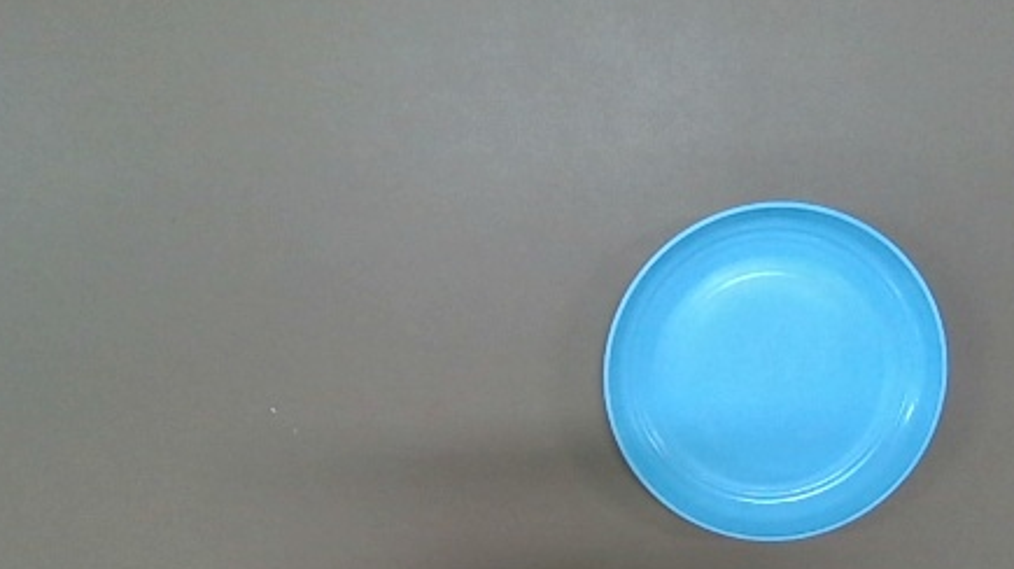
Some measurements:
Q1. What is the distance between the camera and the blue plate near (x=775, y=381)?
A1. Roughly 53.6 cm.

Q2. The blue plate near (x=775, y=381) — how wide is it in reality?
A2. I'd estimate 19.5 cm.

